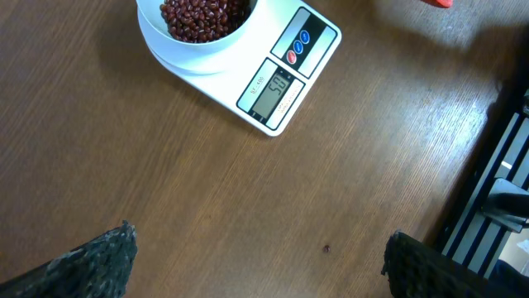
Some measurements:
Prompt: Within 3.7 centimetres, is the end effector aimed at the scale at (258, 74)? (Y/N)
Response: Y

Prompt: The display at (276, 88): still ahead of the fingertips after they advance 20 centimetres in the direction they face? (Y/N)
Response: Y

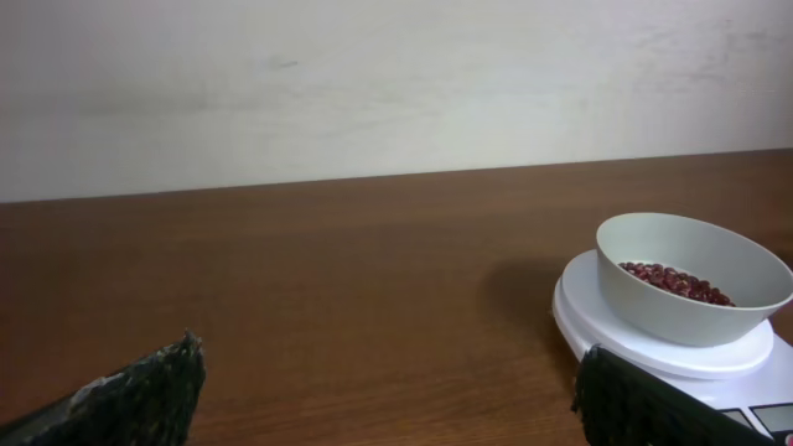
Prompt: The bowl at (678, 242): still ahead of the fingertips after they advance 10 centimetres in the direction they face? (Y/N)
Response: Y

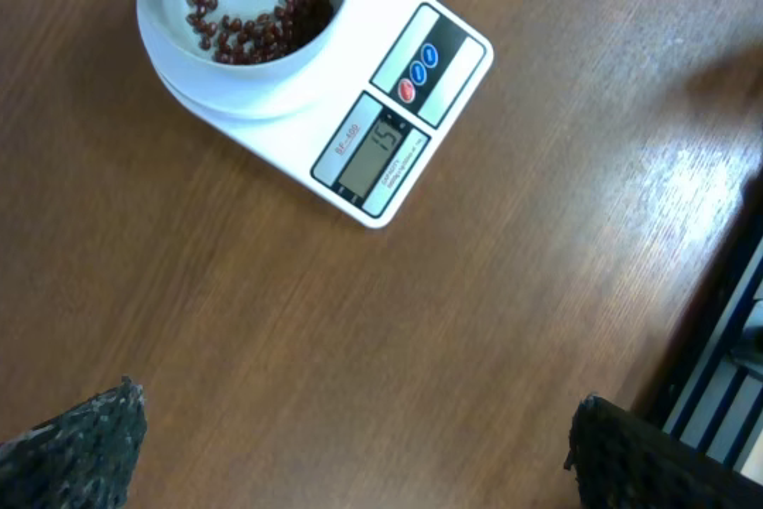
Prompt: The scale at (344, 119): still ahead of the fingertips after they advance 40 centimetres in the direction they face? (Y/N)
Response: N

